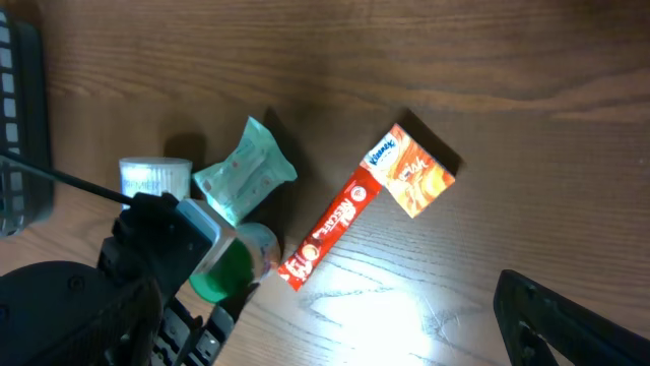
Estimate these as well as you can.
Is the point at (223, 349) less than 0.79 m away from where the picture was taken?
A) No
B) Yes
B)
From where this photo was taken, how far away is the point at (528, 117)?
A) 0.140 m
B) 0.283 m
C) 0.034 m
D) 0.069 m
B)
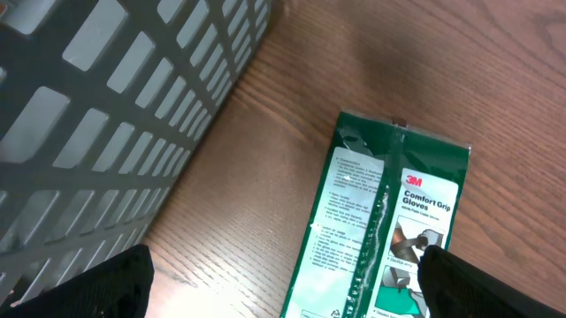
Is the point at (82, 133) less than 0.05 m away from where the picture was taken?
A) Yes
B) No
B)
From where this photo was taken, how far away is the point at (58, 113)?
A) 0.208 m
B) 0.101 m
B)
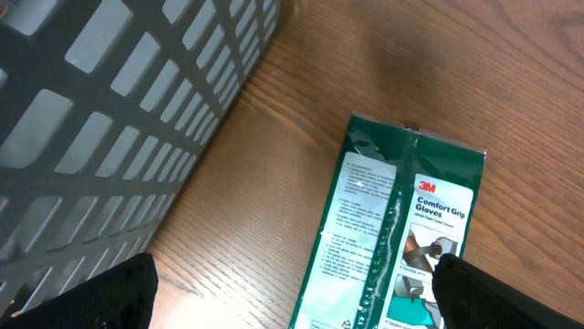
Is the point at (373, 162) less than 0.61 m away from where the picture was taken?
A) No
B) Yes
B)
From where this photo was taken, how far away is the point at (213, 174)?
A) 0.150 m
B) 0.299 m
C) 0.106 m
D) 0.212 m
B)
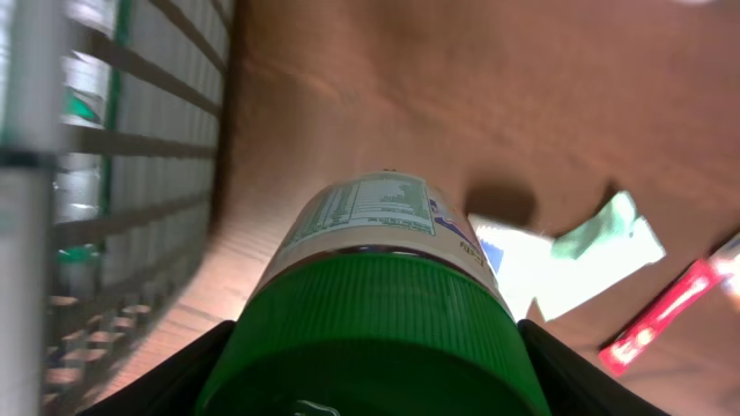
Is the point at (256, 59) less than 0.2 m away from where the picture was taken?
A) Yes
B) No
B)
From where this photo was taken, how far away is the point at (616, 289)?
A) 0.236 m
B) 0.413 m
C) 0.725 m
B)
